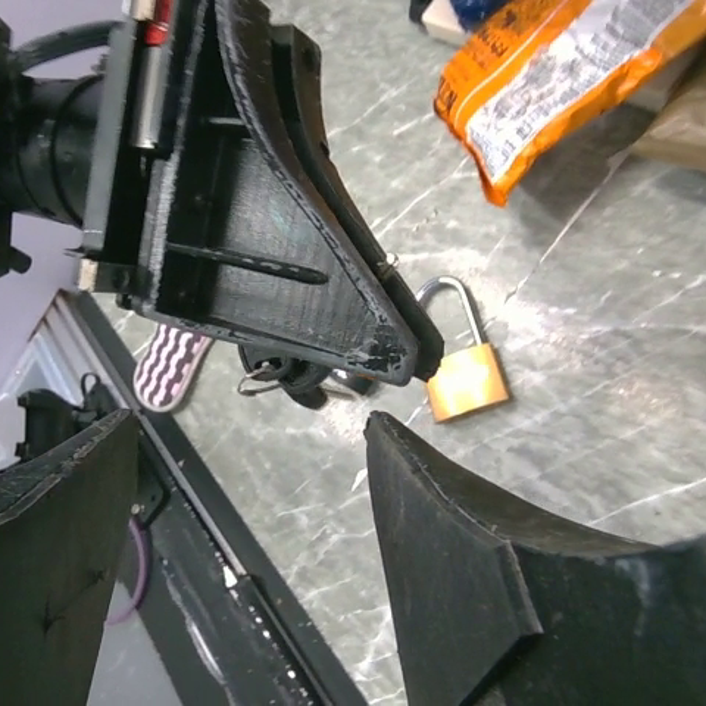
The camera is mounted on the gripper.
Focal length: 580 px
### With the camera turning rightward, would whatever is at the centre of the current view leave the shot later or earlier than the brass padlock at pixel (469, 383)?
earlier

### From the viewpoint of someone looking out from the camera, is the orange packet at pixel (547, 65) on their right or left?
right

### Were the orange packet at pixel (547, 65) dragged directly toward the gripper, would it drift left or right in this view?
left

